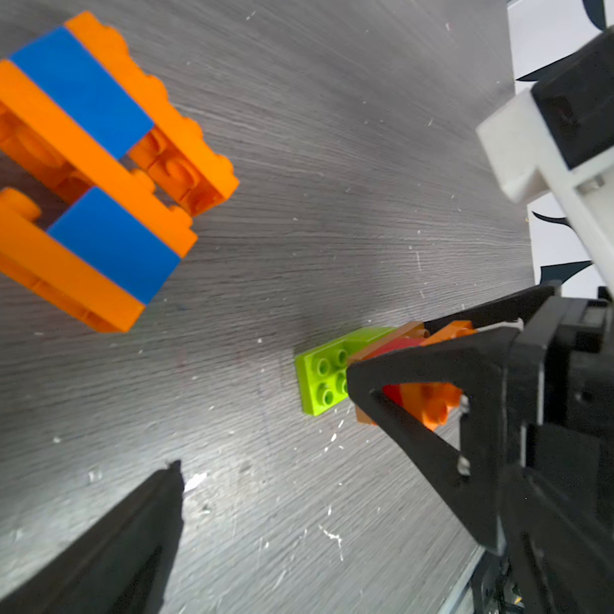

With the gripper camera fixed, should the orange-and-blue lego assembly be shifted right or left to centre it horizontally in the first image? right
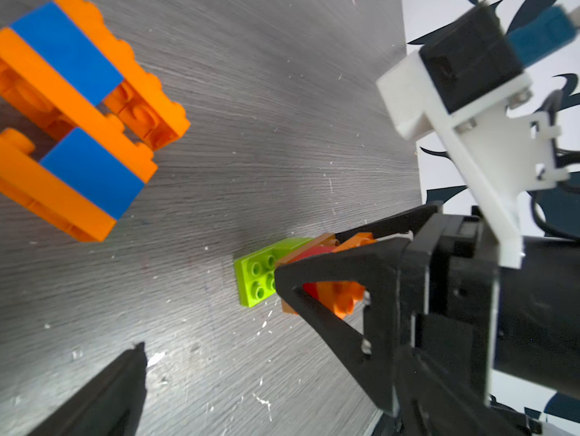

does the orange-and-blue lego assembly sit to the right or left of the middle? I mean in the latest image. left
